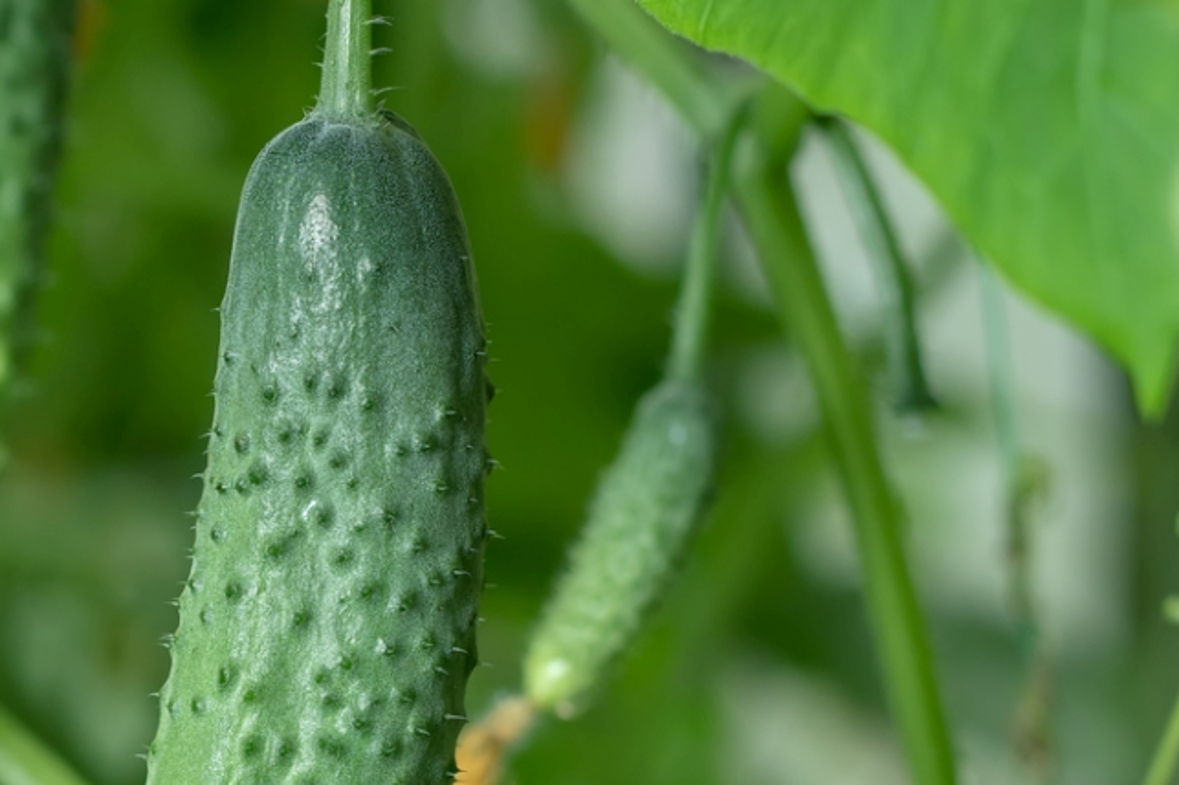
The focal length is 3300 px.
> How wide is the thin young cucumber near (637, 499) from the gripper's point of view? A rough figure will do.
It measures about 1 centimetre.
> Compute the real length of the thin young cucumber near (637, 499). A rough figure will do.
Around 7 centimetres long.
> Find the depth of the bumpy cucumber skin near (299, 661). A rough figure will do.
Looks like 32 centimetres.
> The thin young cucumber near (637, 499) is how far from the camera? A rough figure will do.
The thin young cucumber near (637, 499) sits about 36 centimetres away.
